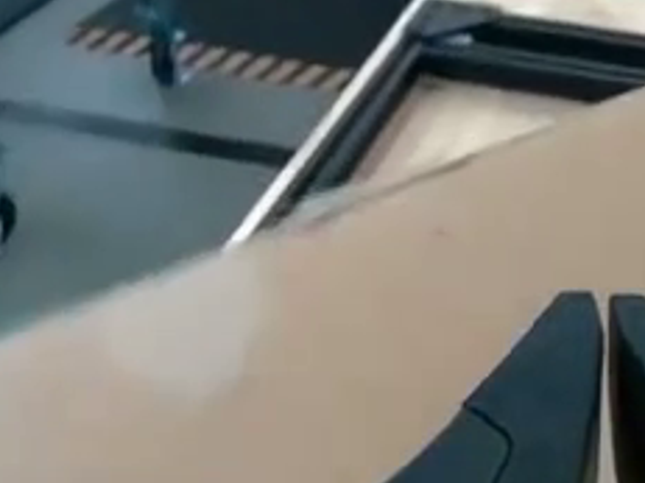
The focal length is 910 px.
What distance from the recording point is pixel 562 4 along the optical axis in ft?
2.244

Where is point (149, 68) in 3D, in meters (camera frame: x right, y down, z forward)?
(-0.384, -0.400, 2.173)

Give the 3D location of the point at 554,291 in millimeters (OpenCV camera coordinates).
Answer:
(63, 14, 241)

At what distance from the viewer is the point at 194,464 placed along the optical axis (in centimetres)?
21.5

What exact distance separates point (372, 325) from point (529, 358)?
157mm

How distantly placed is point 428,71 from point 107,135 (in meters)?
1.437

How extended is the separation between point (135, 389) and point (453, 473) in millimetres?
179

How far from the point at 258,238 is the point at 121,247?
146.7 cm

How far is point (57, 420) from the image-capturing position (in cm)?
23.1

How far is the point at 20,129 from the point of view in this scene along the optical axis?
2026 mm

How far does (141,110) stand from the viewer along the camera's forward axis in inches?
80.30

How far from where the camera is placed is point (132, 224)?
5.726 feet

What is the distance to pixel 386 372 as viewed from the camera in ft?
0.747

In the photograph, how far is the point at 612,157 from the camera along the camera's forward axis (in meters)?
0.284

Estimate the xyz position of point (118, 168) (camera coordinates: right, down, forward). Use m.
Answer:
(-0.386, -0.147, 1.886)

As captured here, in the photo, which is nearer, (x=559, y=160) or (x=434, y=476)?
(x=434, y=476)

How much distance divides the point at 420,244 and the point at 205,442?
8.1 cm

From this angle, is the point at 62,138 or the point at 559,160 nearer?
the point at 559,160

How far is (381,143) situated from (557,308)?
1.614 feet

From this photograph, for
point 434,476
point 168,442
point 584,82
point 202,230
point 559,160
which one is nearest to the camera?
point 434,476

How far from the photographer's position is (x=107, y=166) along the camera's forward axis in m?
1.890

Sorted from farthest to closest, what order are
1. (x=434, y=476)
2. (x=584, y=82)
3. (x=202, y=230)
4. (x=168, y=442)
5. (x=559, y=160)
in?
1. (x=202, y=230)
2. (x=584, y=82)
3. (x=559, y=160)
4. (x=168, y=442)
5. (x=434, y=476)

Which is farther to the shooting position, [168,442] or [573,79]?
[573,79]
